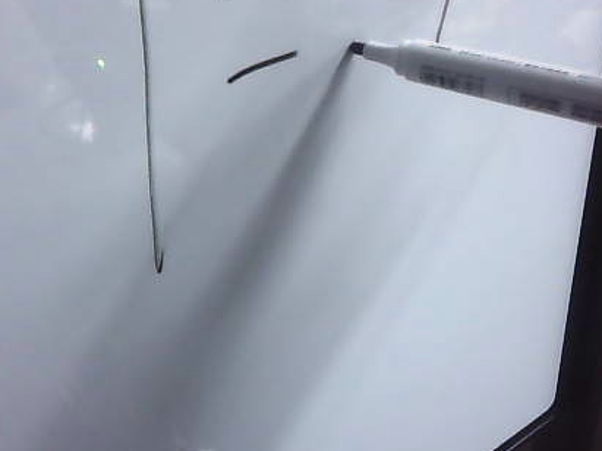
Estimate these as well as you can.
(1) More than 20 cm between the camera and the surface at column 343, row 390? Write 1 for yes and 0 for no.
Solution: 1
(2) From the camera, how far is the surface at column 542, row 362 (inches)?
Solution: Looks like 17.9 in.
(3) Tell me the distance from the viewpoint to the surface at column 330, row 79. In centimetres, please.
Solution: It's about 25.6 cm away.
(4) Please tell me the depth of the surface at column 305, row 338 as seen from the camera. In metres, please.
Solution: Roughly 0.301 m.
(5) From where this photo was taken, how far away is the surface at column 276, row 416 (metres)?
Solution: Maybe 0.307 m.
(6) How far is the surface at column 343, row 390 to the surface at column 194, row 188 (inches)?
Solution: The distance is about 5.8 in.
